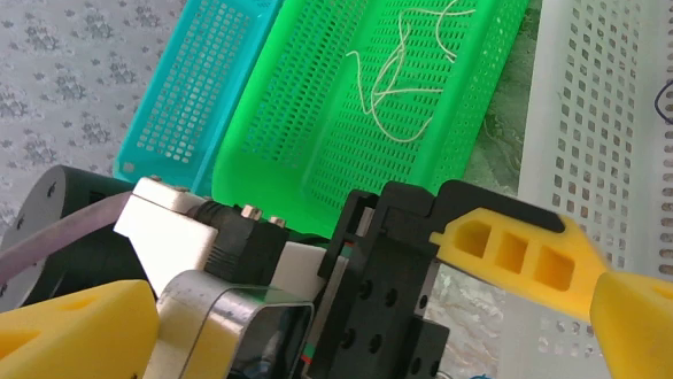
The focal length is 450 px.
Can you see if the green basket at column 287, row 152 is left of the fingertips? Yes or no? yes
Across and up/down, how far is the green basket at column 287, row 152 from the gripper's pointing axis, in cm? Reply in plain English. The alignment correction needed for the green basket at column 287, row 152 in gripper coordinates is 9 centimetres left and 17 centimetres down.
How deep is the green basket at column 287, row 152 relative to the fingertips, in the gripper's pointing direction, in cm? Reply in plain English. In the gripper's forward direction, the gap from the tips to the green basket at column 287, row 152 measures 38 centimetres.
